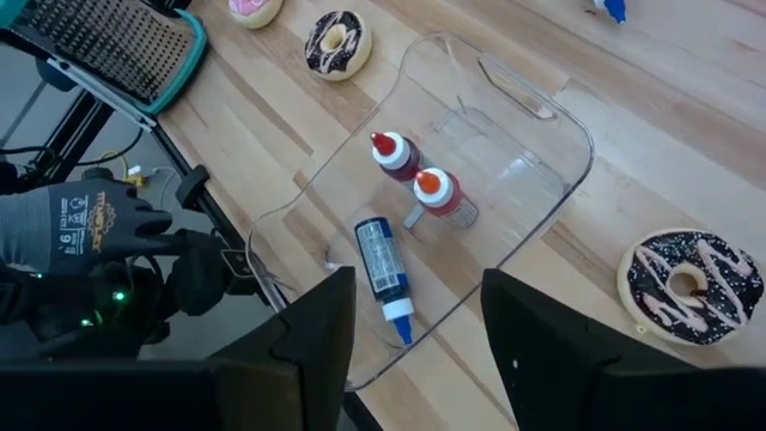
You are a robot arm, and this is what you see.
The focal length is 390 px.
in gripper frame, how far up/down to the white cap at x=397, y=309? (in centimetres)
down: 14.8 cm

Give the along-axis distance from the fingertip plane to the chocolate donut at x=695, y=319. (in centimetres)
approximately 13.1 cm

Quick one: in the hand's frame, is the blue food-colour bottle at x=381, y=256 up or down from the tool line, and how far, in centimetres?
down: 10.7 cm

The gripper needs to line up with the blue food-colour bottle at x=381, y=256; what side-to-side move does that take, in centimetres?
left: 1.4 cm

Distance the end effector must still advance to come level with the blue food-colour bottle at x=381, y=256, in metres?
approximately 0.233 m

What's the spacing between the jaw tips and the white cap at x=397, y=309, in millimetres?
approximately 256 mm

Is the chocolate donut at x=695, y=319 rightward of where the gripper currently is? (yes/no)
yes

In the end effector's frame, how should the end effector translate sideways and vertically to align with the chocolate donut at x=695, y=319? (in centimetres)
right: 20.5 cm; down: 10.4 cm

